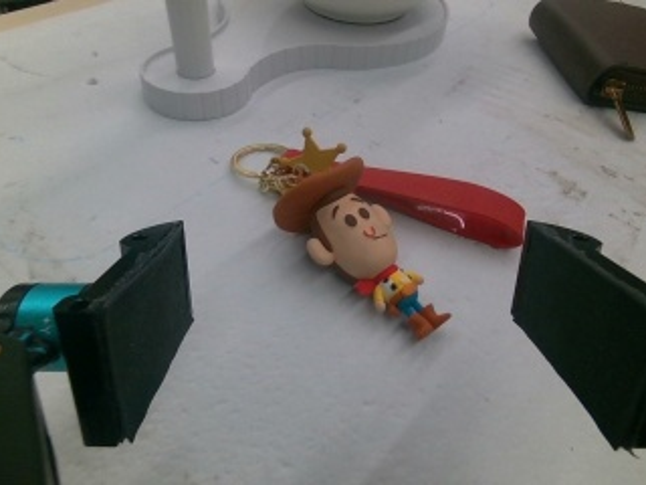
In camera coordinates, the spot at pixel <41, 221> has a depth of 0.17 m.
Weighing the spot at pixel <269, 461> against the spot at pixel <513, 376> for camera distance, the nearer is the spot at pixel <269, 461>.
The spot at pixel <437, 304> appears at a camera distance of 0.16 m.
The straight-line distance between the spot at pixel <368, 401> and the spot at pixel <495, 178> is 0.13 m.
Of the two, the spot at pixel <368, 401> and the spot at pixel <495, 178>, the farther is the spot at pixel <495, 178>.
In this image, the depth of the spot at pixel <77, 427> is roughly 0.12 m.
